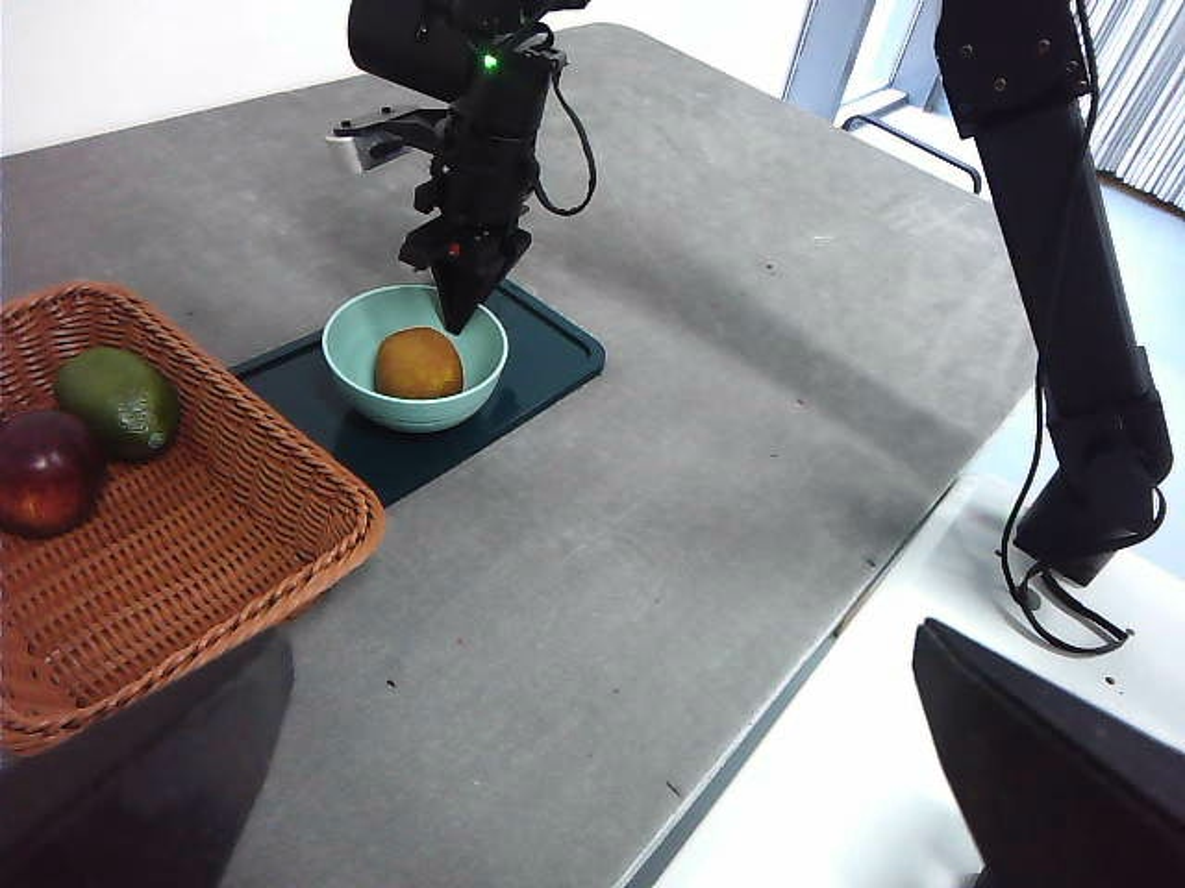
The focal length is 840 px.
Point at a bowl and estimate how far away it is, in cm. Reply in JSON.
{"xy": [354, 361], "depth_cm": 59.3}
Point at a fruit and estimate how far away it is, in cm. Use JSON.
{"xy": [417, 365], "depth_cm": 56.3}
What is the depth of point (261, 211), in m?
0.747
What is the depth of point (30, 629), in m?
0.429
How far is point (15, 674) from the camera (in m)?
0.403
